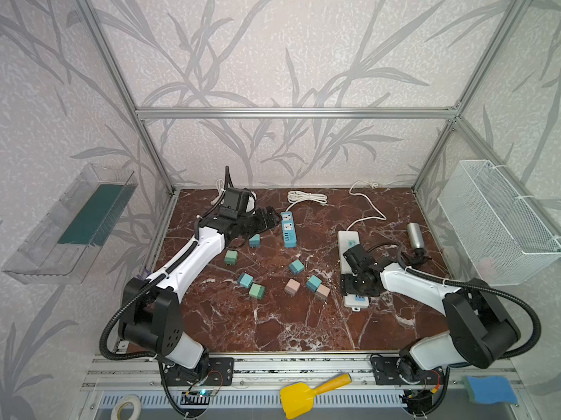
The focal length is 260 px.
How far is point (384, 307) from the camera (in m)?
0.886
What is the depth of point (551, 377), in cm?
66.1
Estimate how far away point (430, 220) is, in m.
1.178
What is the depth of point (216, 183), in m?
1.246
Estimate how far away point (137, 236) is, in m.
1.025
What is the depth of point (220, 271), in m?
0.973
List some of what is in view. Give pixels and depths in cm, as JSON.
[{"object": "teal plug adapter", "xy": [297, 266], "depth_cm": 95.9}, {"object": "teal plug adapter", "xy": [314, 282], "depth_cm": 91.8}, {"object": "white wire mesh basket", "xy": [508, 242], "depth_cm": 63.2}, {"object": "teal plug adapter", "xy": [246, 280], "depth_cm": 92.5}]
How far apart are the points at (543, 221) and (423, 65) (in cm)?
58.9
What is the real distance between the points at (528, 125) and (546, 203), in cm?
22.3
